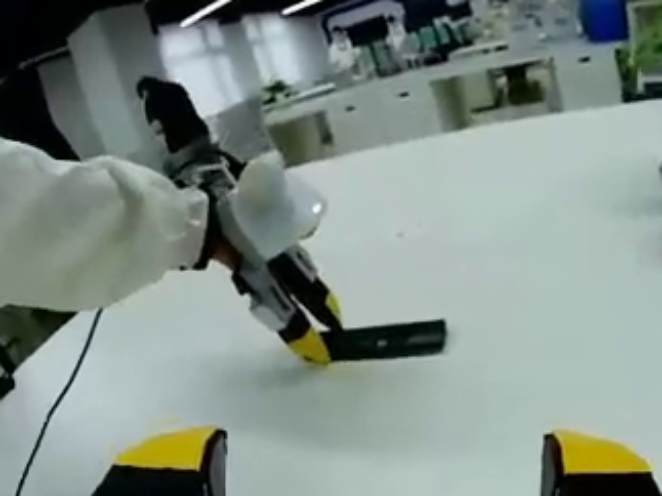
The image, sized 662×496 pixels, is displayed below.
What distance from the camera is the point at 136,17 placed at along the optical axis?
3290 mm

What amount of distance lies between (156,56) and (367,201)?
11.826 feet

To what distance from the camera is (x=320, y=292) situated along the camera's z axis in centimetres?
44.0

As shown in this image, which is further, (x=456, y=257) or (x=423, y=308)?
(x=456, y=257)

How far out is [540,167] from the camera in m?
0.658

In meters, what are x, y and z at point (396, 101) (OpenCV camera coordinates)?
(0.385, -0.882, 2.482)

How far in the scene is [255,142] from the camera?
8.677ft

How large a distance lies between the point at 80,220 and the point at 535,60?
2.432 metres

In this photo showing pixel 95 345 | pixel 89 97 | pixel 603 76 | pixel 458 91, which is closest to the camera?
pixel 95 345

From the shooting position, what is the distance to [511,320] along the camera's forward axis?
374 millimetres

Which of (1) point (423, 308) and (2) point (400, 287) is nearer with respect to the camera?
(1) point (423, 308)

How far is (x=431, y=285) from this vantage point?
474 mm

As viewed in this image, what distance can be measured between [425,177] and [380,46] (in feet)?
13.500

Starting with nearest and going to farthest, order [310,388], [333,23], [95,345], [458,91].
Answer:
[310,388], [95,345], [458,91], [333,23]

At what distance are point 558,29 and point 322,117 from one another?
73.03 inches

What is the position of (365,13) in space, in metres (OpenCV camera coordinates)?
(0.340, -2.638, 4.359)

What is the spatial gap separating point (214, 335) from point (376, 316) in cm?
22.4

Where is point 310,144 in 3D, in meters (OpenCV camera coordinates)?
(-0.168, -0.806, 3.325)

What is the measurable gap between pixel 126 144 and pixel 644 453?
387.5 centimetres

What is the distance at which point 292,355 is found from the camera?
45.2cm

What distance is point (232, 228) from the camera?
0.356 meters

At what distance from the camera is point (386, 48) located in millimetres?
4314

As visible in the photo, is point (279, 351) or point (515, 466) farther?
point (279, 351)
